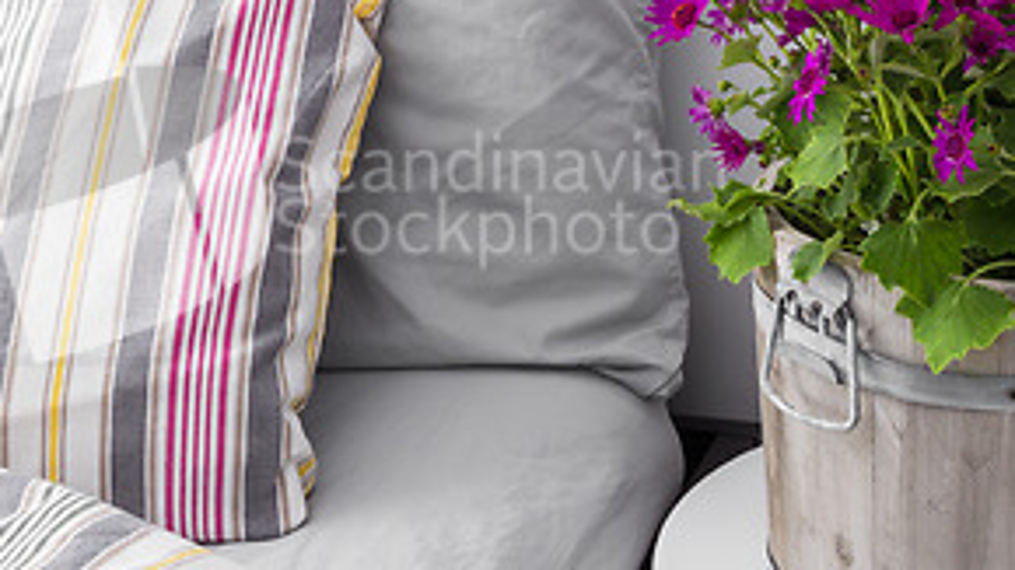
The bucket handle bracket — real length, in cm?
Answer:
Best guess, 9 cm.
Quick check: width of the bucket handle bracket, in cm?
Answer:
I'd say 5 cm.
